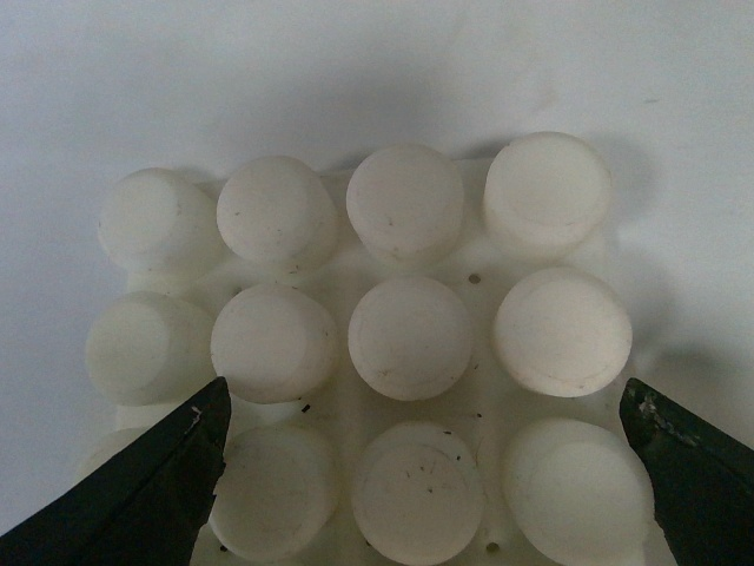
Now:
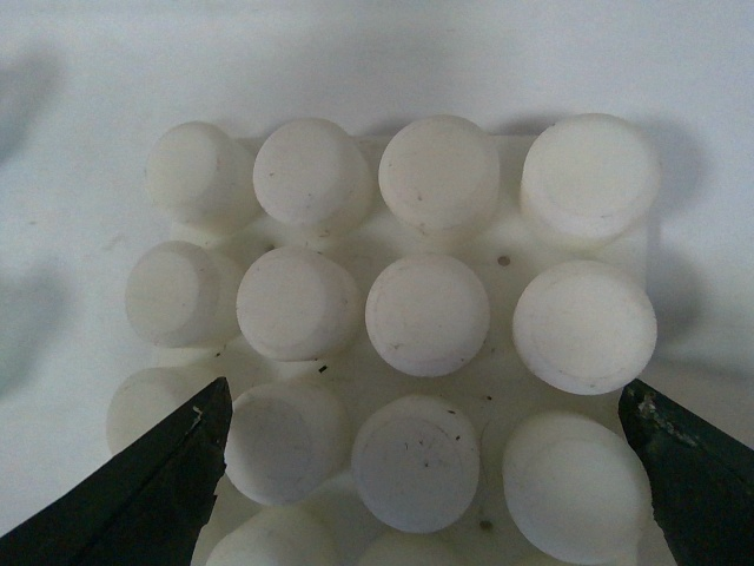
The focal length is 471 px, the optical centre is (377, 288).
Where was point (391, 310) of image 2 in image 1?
moved
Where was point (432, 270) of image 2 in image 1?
moved
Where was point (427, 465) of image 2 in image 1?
moved
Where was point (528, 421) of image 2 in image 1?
moved
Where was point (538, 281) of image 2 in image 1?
moved
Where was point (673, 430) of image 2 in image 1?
on the gripper
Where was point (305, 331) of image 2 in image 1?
moved
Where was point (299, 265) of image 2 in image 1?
moved
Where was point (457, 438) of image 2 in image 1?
moved
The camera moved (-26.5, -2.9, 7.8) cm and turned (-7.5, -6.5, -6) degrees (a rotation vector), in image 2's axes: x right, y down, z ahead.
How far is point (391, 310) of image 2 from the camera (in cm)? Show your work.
Match in image 1: it moved, so can't triangulate
Depth ≈ 9.4 cm
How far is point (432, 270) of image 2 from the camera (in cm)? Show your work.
Match in image 1: it moved, so can't triangulate
Depth ≈ 9.4 cm
